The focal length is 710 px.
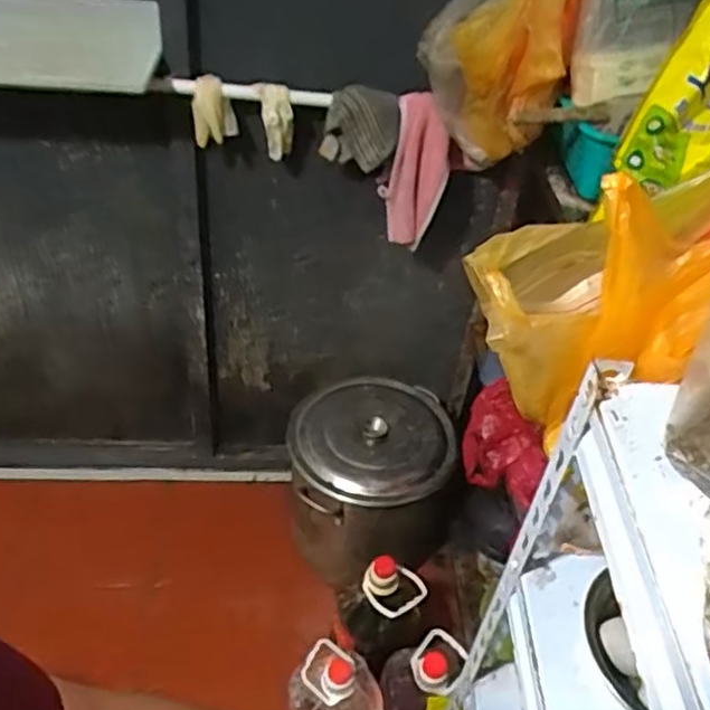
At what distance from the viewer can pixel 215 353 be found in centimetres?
173.8

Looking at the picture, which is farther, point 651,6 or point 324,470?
point 324,470

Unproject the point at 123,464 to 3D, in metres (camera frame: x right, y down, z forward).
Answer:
(-0.641, 0.304, 1.976)

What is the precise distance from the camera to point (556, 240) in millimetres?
540

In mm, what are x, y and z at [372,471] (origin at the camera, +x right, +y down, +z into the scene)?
(38, 248, 1518)

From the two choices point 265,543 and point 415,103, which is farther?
point 265,543

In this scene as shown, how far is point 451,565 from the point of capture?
175.9 cm

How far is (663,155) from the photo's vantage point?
2.803 feet

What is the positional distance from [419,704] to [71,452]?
1198 mm

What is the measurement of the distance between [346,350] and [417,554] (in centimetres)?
52.3

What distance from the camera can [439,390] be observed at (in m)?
1.86

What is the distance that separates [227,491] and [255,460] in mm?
118

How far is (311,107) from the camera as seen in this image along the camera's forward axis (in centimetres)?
130.9

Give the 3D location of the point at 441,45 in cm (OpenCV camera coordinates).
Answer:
(13.8, -49.8, 114.3)

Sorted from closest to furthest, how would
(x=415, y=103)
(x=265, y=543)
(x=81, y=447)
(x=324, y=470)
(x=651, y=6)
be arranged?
(x=651, y=6), (x=415, y=103), (x=324, y=470), (x=265, y=543), (x=81, y=447)

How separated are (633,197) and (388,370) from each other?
1.38 meters

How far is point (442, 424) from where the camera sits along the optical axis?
62.94 inches

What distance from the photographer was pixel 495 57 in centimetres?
101.2

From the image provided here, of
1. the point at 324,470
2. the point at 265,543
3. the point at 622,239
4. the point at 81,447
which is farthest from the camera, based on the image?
the point at 81,447

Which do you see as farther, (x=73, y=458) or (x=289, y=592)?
(x=73, y=458)

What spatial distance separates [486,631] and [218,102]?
0.98 metres

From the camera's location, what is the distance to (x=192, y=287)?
63.82 inches

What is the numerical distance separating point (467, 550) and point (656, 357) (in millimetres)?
1293
